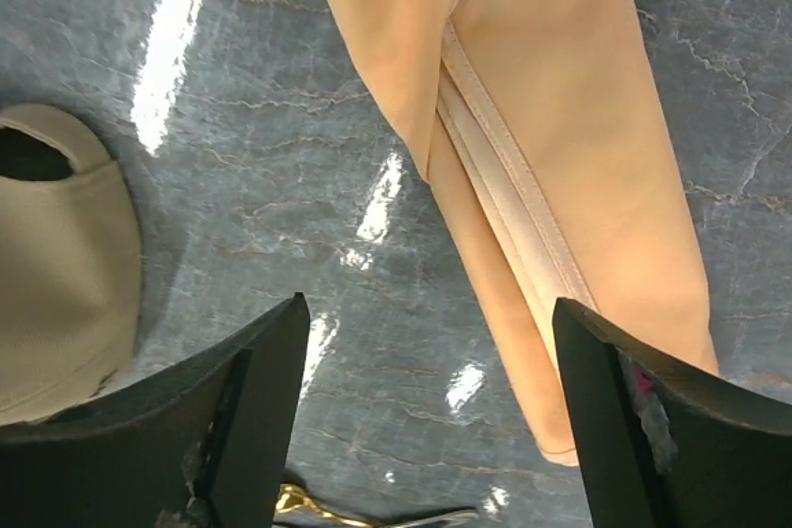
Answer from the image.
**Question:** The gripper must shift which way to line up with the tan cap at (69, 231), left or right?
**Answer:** left

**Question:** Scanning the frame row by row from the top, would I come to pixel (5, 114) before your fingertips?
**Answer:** yes

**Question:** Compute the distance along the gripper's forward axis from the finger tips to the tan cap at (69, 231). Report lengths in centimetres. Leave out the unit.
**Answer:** 3.9

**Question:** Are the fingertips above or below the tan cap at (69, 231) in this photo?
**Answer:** below

